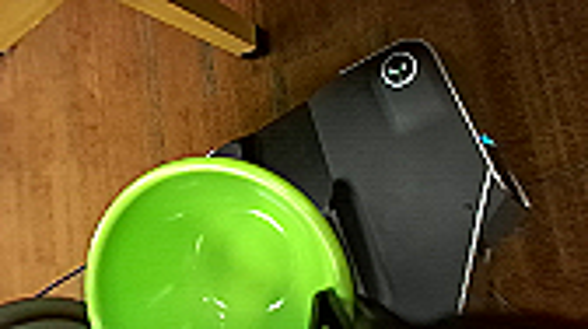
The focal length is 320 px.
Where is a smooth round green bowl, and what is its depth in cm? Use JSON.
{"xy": [215, 253], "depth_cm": 16.5}
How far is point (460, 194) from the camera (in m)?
0.434
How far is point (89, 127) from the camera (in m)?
1.524
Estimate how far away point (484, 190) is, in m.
0.417
